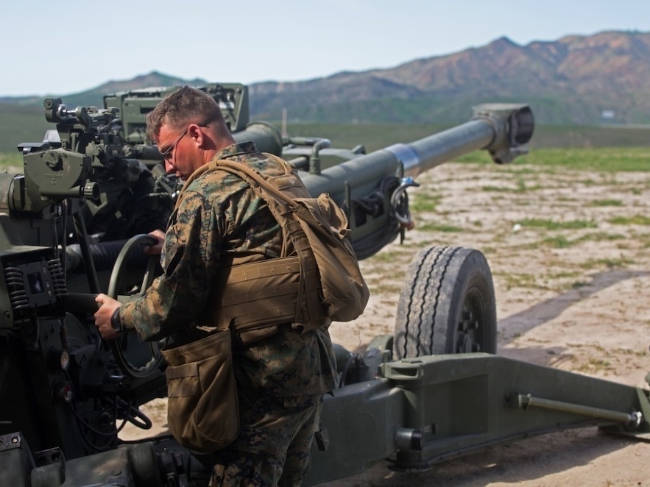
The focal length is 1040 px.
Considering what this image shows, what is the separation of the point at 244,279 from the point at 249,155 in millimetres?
407

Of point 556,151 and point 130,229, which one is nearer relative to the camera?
point 130,229

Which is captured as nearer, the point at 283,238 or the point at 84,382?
the point at 283,238

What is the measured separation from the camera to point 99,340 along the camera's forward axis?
4.13 metres

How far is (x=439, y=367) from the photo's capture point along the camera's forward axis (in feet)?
15.4

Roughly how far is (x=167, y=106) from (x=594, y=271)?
8758 millimetres

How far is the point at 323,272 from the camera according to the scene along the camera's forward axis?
310 centimetres

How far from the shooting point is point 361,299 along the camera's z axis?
3197 mm

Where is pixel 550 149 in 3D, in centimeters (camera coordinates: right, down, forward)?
(919, -382, 4215)

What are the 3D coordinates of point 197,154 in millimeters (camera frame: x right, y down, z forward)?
(-398, -279, 3262)

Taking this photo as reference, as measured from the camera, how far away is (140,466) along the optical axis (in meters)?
3.39

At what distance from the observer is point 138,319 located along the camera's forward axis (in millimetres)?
3140

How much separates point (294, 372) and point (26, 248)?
1.05 metres

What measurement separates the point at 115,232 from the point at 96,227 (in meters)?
0.09

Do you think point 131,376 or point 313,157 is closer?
point 131,376

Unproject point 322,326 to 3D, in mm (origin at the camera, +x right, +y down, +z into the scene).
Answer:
(-7, 259, 3253)

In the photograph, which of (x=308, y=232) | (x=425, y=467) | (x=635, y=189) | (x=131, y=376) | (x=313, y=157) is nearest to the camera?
(x=308, y=232)

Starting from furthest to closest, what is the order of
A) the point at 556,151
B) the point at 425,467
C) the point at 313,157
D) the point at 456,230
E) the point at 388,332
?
the point at 556,151
the point at 456,230
the point at 388,332
the point at 313,157
the point at 425,467

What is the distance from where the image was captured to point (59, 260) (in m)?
3.64

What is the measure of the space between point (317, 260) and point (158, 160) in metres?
1.73

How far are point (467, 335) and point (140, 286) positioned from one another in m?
2.15

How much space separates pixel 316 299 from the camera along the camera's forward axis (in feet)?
10.3

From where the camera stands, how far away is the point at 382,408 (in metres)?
4.43
